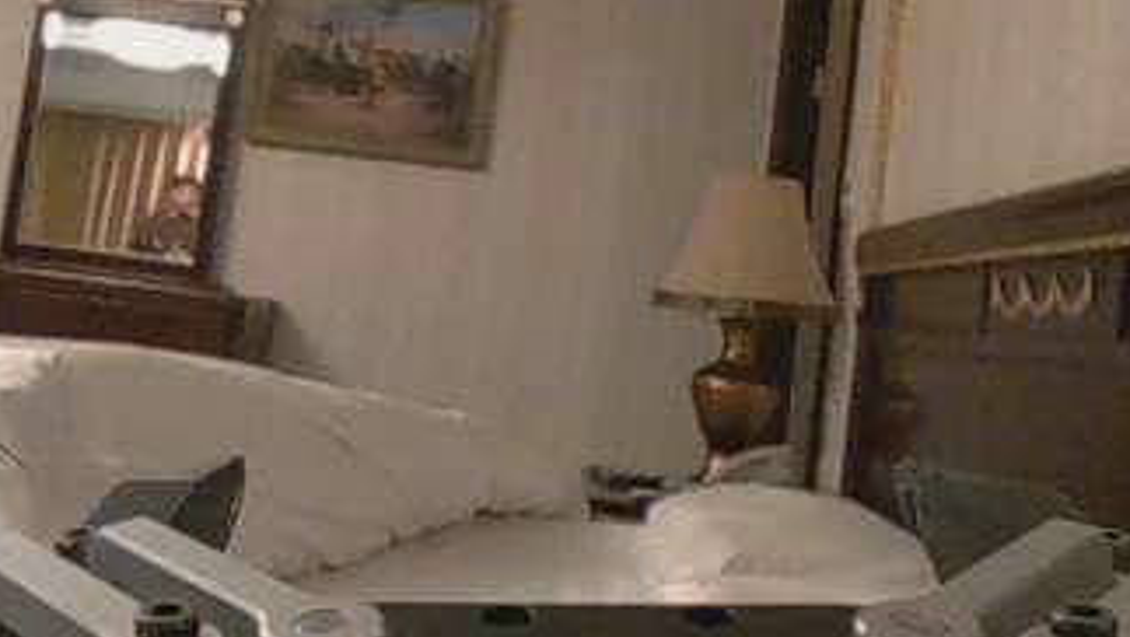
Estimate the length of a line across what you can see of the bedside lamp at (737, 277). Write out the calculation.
Real size ≈ 53.8 cm
Edges: (711, 182), (776, 414)
Apparent size = sqrt((776 - 711)^2 + (414 - 182)^2) = 241 px
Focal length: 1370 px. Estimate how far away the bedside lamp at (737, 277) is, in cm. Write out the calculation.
Distance from the camera = focal length * real size / apparent size = 1370 * 53.8 / 241 = 305.8 cm
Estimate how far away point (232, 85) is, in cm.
443.9
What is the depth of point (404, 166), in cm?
441.5
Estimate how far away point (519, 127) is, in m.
4.423
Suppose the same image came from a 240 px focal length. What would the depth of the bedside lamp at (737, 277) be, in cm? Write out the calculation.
Distance from the camera = focal length * real size / apparent size = 240 * 53.8 / 241 = 53.6 cm
